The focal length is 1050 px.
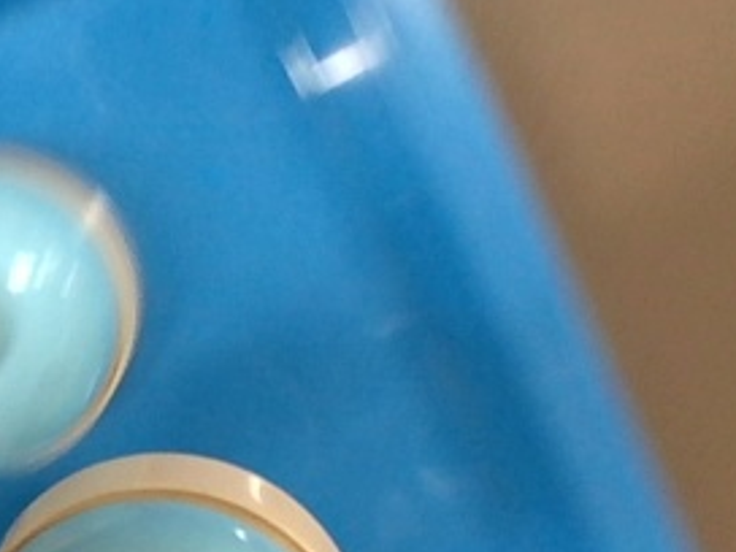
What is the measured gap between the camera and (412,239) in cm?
21.2

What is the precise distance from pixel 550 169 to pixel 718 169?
0.116 feet

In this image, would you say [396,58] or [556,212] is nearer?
[396,58]

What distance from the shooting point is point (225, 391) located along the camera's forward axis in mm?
224

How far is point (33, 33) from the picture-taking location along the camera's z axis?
0.683 feet

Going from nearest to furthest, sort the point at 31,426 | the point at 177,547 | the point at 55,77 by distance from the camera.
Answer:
the point at 177,547, the point at 31,426, the point at 55,77

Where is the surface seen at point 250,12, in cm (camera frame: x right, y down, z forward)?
(-2.5, -5.4, 21.3)

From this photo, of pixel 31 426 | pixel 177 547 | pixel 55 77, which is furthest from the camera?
pixel 55 77

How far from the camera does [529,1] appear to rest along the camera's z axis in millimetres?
222

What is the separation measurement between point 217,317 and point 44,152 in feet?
0.17

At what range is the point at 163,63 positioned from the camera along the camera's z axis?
0.21 metres

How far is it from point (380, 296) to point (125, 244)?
55mm

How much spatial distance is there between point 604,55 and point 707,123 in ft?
0.09

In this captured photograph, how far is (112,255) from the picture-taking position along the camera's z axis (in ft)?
0.67

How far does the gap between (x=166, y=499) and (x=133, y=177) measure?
86 millimetres

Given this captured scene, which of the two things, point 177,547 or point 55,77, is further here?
point 55,77

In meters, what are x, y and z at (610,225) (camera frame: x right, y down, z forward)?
(0.050, -0.011, 0.230)

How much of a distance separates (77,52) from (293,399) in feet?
0.28

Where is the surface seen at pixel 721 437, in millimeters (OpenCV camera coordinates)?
(75, 35, 239)

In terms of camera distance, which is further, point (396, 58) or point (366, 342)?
point (366, 342)

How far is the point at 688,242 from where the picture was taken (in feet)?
0.76

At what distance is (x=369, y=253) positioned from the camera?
22.3 cm

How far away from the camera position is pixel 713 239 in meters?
0.23
